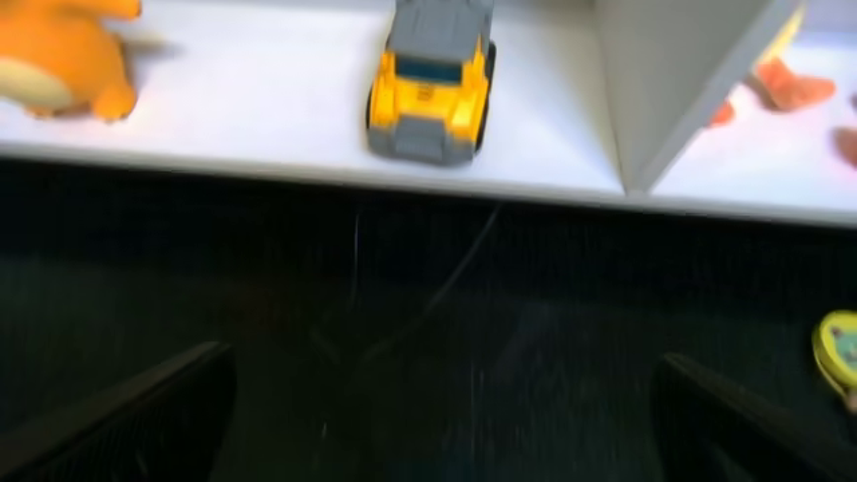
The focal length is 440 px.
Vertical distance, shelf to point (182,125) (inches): 0.0
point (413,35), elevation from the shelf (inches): 2.6
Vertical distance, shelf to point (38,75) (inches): 1.6
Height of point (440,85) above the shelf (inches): 1.8
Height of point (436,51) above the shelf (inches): 2.5
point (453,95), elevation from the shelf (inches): 1.8
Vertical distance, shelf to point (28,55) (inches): 2.0
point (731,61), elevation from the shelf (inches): 3.3
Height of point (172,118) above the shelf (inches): 0.0
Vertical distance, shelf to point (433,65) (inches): 2.3
